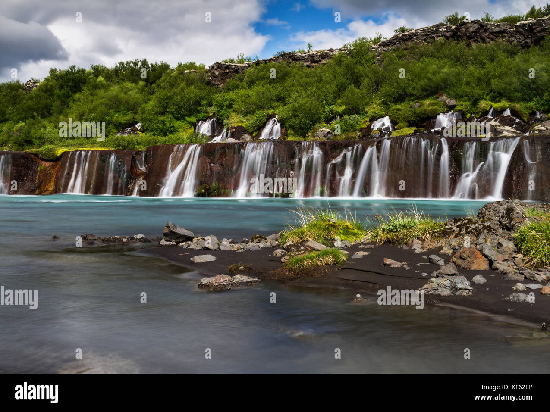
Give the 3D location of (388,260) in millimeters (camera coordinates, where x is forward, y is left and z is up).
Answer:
(8750, -2233, -1070)

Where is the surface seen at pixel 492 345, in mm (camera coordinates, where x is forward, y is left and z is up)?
(5224, -2568, -1650)

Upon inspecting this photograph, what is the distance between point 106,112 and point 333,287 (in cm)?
5766

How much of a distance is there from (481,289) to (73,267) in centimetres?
821

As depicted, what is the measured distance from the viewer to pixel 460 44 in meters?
53.9

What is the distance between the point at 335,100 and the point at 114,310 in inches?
1804

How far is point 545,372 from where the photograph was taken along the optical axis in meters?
4.50

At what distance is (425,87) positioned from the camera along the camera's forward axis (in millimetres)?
43958

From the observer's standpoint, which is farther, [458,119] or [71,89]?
[71,89]

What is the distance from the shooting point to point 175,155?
112 ft

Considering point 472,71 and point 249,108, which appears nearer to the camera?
point 472,71

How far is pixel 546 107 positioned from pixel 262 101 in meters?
28.9

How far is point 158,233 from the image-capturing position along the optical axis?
14979mm

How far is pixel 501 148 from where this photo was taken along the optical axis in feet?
85.8

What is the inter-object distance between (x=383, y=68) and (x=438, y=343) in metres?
54.7

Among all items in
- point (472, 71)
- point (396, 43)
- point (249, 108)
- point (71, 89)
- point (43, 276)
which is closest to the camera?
point (43, 276)

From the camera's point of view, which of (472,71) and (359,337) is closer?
(359,337)

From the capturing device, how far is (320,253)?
9.25 meters

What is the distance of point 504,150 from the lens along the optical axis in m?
26.0

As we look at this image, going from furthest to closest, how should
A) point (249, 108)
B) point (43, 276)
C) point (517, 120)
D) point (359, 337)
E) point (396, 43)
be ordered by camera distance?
point (396, 43)
point (249, 108)
point (517, 120)
point (43, 276)
point (359, 337)

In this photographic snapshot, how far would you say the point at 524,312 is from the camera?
6188 mm

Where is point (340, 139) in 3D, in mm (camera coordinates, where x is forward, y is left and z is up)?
(38395, -5687, 5782)

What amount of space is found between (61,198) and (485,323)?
3182 cm
